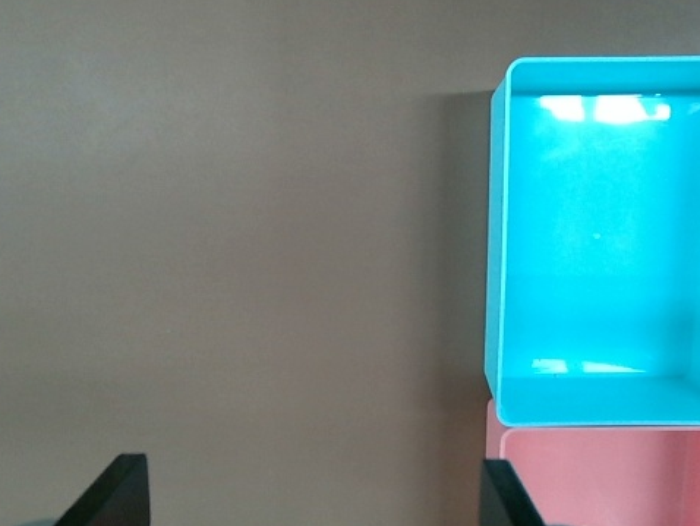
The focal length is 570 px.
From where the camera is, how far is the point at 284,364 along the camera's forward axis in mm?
607

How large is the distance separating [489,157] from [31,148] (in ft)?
1.540

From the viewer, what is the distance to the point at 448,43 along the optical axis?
55.7 cm

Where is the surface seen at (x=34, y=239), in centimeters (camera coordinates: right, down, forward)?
(-33.2, -2.5, 59.7)

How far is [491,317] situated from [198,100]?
363 millimetres

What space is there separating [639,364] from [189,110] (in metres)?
0.540

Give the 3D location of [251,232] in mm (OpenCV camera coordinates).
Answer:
(-102, -32, 589)

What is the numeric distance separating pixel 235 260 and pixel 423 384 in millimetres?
240

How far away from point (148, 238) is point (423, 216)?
0.941ft

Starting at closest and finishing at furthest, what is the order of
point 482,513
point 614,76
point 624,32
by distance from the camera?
point 482,513, point 614,76, point 624,32

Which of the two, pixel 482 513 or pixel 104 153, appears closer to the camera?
pixel 482 513

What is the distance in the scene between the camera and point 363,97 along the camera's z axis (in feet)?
1.859

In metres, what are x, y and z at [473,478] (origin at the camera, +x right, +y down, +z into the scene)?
(0.136, 0.237, 0.619)

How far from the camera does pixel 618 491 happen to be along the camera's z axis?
0.618 meters

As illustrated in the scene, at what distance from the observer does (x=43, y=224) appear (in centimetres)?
59.4

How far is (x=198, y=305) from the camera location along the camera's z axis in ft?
1.972

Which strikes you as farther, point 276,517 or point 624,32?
point 276,517

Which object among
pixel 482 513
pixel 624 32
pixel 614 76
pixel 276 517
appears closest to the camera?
pixel 482 513

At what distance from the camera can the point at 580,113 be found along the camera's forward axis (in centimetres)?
56.6

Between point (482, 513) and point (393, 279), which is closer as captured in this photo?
point (482, 513)

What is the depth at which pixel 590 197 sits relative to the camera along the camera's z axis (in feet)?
1.893

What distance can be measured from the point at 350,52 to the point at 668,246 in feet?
1.255

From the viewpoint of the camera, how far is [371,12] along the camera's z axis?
55.5 centimetres
